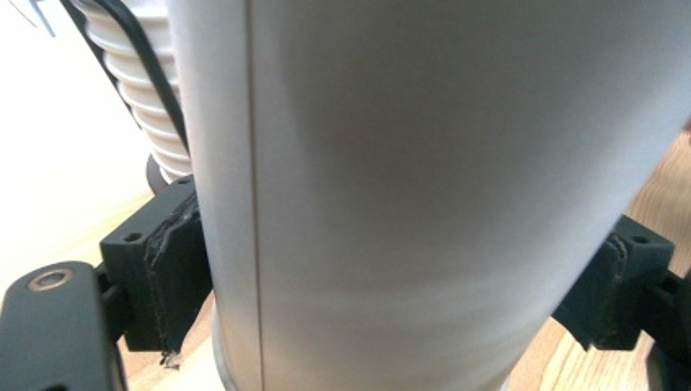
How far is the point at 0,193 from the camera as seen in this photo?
22.4 centimetres

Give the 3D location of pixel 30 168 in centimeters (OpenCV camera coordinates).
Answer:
(-21.5, -1.8, 23.9)

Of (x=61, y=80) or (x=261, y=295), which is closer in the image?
(x=261, y=295)

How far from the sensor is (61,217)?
21.3 centimetres

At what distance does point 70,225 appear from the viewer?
0.209 metres

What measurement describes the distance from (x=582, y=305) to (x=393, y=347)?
1.87 inches

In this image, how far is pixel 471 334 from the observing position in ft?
0.202

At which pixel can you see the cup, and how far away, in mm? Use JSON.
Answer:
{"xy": [422, 188], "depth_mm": 44}

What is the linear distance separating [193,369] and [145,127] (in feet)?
0.396

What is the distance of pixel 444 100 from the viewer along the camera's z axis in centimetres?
3.9

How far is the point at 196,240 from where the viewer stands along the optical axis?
80 millimetres

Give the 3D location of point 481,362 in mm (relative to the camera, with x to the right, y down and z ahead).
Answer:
(27, 33, 69)

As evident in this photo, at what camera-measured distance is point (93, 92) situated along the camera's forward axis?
0.302m

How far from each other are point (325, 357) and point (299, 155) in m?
0.039

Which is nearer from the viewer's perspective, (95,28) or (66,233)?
(95,28)

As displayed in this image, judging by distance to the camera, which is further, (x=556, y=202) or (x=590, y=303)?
(x=590, y=303)

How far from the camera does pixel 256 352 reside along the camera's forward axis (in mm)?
70

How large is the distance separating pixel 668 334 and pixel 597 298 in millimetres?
12
